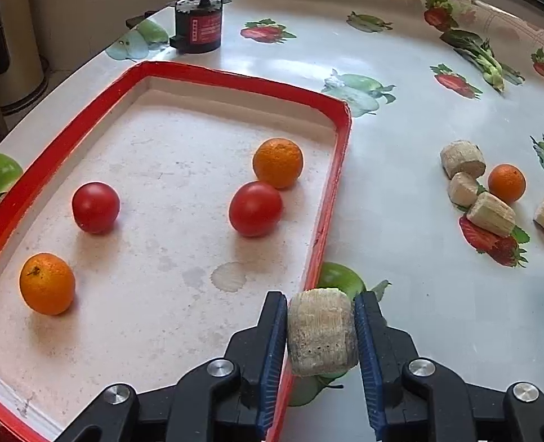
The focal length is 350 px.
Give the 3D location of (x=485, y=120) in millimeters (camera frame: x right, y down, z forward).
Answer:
(252, -121, 346)

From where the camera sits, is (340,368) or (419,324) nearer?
(340,368)

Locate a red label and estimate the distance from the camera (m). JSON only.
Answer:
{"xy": [199, 26], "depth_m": 0.345}

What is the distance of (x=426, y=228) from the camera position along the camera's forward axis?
23.7cm

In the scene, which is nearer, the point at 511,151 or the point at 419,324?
the point at 419,324

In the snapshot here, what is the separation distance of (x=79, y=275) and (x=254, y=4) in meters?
0.50

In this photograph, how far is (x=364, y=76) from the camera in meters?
0.37

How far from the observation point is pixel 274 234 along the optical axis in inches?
8.73

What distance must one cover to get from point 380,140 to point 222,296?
0.652 feet

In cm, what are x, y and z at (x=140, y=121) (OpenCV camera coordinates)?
(-11.7, -8.5, 28.1)

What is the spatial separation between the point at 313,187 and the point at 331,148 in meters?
0.05

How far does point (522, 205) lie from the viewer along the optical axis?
0.26 m

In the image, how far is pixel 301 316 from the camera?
111 mm

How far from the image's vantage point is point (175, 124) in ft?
0.92

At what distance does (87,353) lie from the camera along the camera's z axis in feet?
0.53

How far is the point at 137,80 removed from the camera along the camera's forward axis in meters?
0.30

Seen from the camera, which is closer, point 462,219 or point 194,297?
point 194,297

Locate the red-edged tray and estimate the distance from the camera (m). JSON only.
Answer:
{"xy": [331, 187], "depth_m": 0.225}

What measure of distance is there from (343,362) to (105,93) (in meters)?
0.28
